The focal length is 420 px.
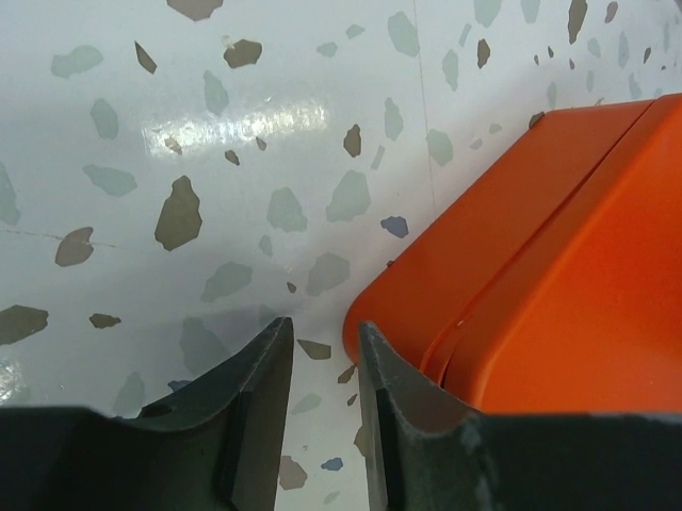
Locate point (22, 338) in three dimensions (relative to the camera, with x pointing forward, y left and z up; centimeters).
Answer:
(12.6, 9.9, -2.4)

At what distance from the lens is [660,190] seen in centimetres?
16.7

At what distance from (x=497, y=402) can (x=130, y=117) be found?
0.479ft

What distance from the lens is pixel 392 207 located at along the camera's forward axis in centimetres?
18.5

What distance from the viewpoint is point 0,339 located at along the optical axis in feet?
0.403

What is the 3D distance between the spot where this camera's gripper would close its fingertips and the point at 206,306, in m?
0.044

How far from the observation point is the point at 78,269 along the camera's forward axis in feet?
0.425

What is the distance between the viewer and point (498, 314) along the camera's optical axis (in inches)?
5.32

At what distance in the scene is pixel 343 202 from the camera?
0.172 metres

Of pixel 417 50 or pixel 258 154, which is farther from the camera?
pixel 417 50

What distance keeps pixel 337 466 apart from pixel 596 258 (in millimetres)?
146

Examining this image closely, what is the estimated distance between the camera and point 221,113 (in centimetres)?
14.2

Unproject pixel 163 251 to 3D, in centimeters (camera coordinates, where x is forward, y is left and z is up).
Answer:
(14.1, 6.3, 0.2)

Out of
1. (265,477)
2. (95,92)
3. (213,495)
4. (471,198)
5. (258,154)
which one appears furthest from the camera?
(471,198)

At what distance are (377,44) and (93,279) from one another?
13.6cm

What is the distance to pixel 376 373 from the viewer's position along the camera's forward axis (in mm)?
93

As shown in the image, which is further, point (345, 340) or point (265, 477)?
point (345, 340)

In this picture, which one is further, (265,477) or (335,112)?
(335,112)

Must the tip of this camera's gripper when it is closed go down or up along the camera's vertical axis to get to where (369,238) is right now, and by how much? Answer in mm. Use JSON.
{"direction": "up", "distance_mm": 33}

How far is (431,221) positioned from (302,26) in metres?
0.100

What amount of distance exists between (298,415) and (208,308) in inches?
2.57

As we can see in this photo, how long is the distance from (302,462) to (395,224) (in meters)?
0.116

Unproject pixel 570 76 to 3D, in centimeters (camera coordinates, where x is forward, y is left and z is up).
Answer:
(22.9, -12.4, 10.2)

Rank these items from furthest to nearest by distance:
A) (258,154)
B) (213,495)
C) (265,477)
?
(258,154) → (265,477) → (213,495)

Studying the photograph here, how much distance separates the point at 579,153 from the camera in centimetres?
18.0

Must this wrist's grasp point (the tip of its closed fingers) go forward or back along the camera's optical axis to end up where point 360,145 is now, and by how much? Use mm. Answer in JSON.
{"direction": "forward", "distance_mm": 23}

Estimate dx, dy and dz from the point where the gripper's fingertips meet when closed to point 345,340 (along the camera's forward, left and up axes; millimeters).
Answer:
(34, -7, -11)
